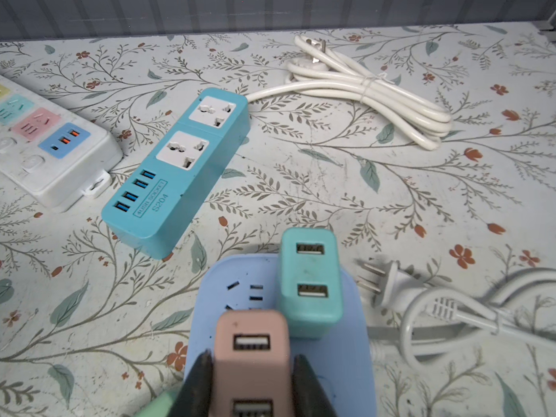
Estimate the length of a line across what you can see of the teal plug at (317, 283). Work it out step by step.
Actual size ≈ 2.6 cm
Endpoints: (279, 282), (340, 284)
Size in the image = √((340 - 279)² + (284 - 282)²) = 61 px
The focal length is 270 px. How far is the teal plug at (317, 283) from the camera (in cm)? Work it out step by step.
Distance = focal length · actual size / size in the image = 270 · 2.6 / 61 = 11.5 cm
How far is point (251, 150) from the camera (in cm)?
26.0
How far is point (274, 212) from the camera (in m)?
0.222
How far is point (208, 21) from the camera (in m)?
0.411
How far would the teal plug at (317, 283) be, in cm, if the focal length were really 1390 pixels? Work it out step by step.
Distance = focal length · actual size / size in the image = 1390 · 2.6 / 61 = 59.2 cm
